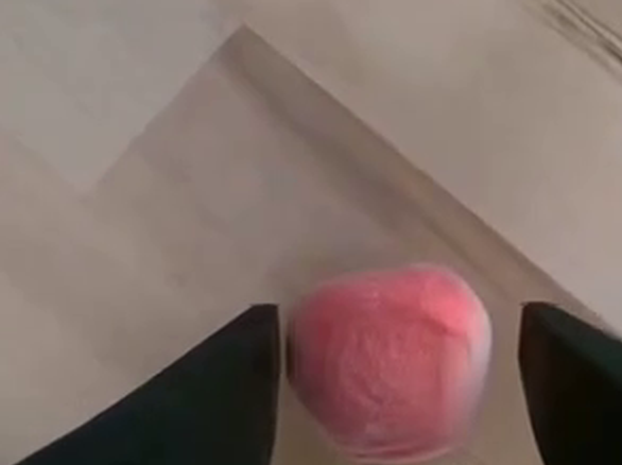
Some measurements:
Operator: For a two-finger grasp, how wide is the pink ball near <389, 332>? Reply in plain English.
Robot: The physical width of the pink ball near <389, 332> comes out to 1.1 inches.
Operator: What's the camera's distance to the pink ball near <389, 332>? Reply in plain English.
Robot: The camera sees the pink ball near <389, 332> at a depth of 3.6 inches.
